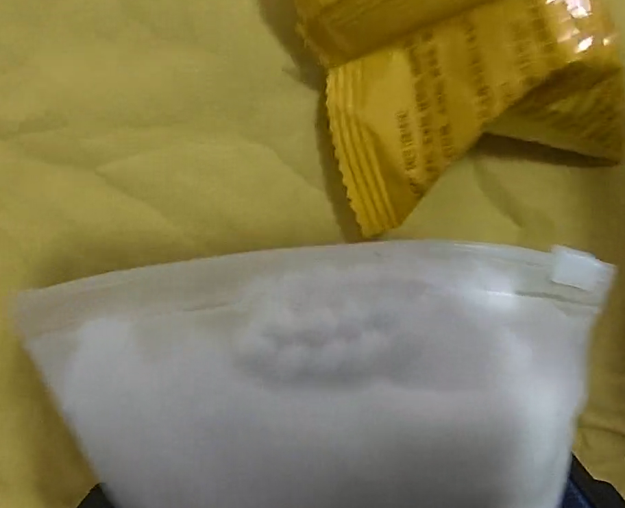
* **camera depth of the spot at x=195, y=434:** 62 millimetres
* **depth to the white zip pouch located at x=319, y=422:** 62 millimetres
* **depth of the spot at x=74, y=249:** 93 millimetres
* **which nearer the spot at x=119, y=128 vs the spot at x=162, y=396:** the spot at x=162, y=396
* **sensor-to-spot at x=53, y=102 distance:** 91 millimetres
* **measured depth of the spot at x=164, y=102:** 91 millimetres
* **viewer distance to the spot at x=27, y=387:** 97 millimetres
